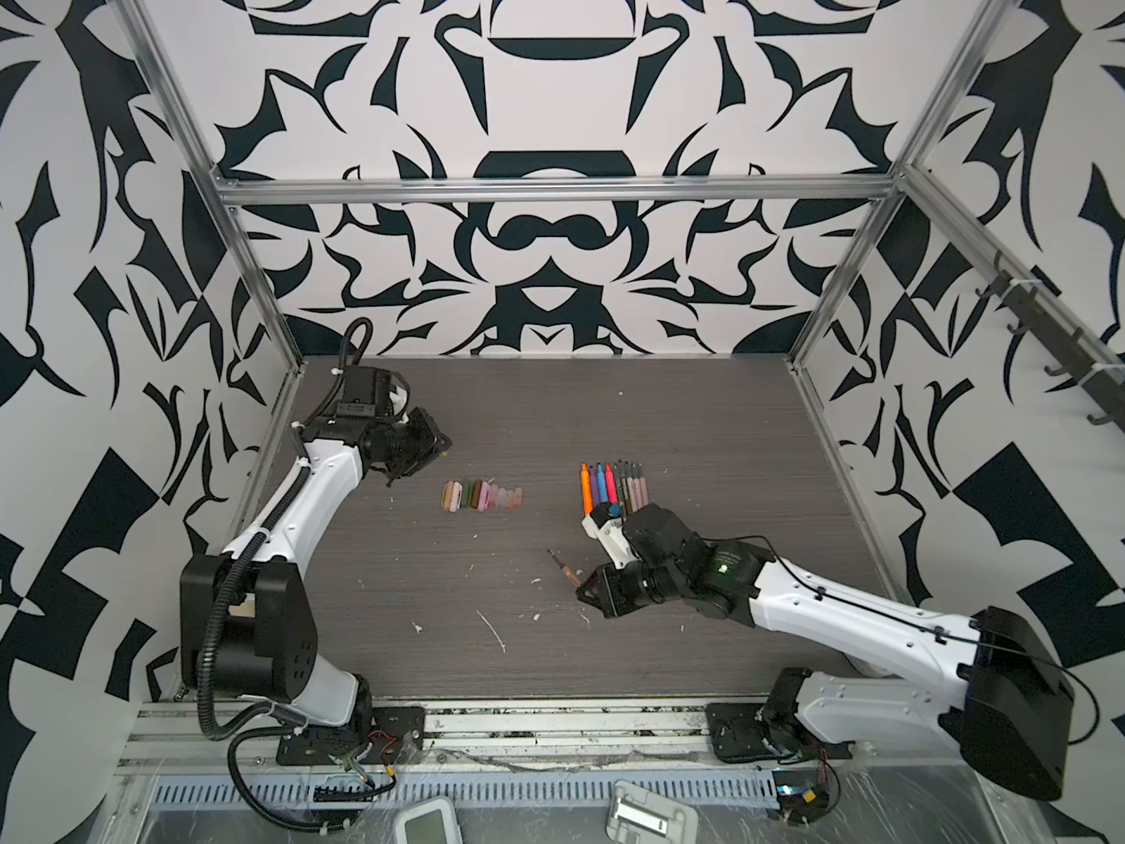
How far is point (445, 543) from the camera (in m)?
0.95
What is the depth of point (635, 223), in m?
1.03
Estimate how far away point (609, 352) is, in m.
1.28
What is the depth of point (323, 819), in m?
0.69
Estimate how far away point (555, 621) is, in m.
0.86
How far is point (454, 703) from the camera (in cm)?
78.5
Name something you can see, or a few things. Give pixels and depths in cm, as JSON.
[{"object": "silver metal bracket", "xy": [638, 814], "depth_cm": 67.8}, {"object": "small electronics board", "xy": [803, 796], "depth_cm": 71.0}, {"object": "white handheld device", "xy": [434, 821], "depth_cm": 65.3}]
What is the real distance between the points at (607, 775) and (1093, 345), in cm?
79.8
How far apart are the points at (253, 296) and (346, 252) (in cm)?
22.4
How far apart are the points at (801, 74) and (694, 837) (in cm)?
109.1
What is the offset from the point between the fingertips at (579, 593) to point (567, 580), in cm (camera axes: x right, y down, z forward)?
-1.7, -1.6, 1.1
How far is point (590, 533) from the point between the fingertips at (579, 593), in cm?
10.4
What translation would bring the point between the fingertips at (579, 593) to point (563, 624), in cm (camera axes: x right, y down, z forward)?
-1.8, 7.6, 7.6
